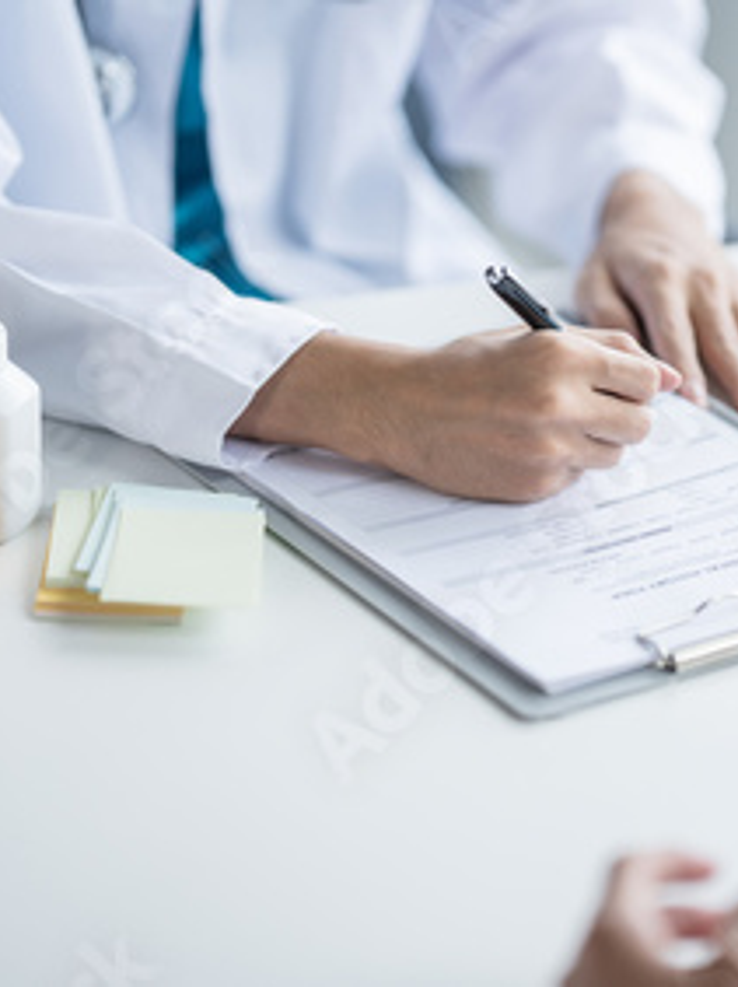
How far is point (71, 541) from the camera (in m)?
1.106
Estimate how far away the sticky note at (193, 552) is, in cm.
108.3
